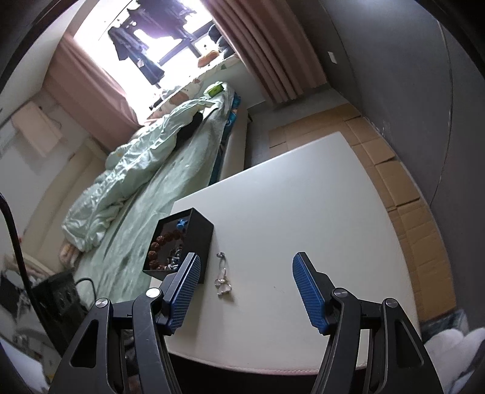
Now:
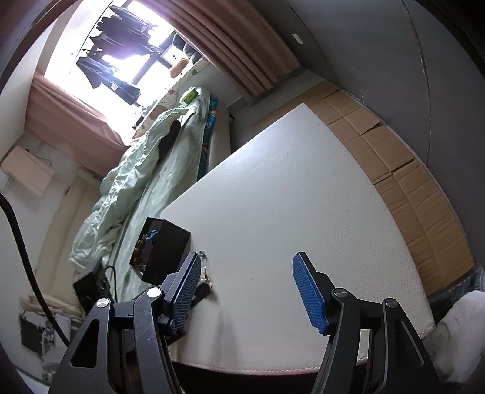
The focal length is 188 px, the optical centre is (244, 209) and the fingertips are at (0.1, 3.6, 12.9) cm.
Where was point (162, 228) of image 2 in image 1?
[191, 216]
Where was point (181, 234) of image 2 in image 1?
[206, 225]
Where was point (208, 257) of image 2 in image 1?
[227, 259]
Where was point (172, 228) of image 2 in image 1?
[199, 217]
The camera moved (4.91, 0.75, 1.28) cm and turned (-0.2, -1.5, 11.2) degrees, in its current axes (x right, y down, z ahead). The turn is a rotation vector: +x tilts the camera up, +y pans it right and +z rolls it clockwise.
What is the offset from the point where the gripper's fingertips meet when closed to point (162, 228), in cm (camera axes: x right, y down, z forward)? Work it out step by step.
In image 1: (191, 216)
Lens distortion: too large to triangulate
Depth by eye: about 28.2 cm
Right of the camera: about -13.4 cm
Down from the camera: about 3.0 cm
Offset = (right, down, depth) - fingertips = (-13.4, 3.0, 28.2) - (0.1, 3.6, 12.9) = (-13.5, -0.6, 15.3) cm
Between the fingers? no
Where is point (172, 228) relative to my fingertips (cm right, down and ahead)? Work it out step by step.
In image 1: (199, 217)
Lens distortion: too large to triangulate
Depth by eye: about 29.7 cm
Right of the camera: about -12.1 cm
Down from the camera: about 3.1 cm
Offset = (right, down, depth) - fingertips = (-12.1, 3.1, 29.7) - (0.1, 3.6, 12.9) = (-12.2, -0.5, 16.8) cm
Between the fingers? no
